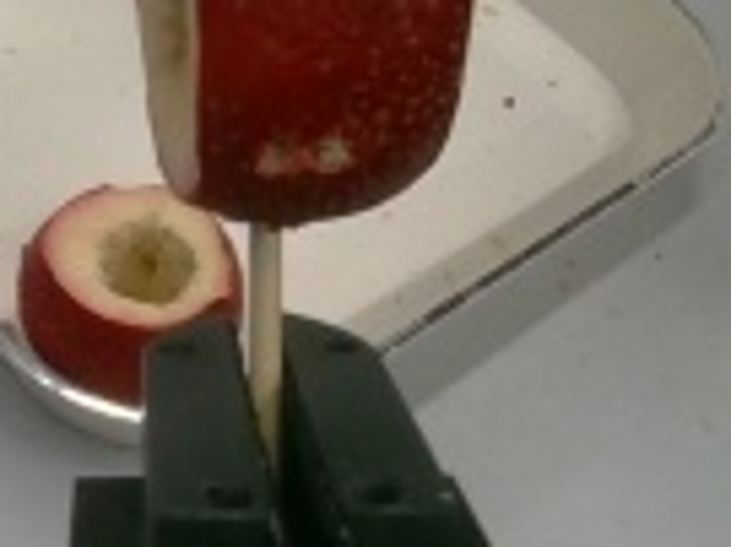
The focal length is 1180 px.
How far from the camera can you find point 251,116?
3.01 inches

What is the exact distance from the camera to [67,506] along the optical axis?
0.498 feet

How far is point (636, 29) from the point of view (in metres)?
0.240

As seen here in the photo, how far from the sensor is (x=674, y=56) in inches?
9.24

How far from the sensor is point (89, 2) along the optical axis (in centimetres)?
21.0

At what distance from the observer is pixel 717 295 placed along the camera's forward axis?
0.720 ft

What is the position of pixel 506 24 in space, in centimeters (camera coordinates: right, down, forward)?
(2.6, -4.9, 24.4)

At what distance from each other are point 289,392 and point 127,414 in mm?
57

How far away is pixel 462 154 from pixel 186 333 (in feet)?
0.406

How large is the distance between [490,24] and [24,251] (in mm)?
120

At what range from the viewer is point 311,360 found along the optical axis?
93 millimetres

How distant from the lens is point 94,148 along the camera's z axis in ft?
0.621

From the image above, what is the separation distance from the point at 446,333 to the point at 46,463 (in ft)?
0.227

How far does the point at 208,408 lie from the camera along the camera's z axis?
88 mm

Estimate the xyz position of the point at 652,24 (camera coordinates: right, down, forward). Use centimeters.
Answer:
(5.2, -4.6, 23.8)

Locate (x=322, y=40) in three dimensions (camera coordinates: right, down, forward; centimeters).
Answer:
(-0.3, -1.4, 7.5)
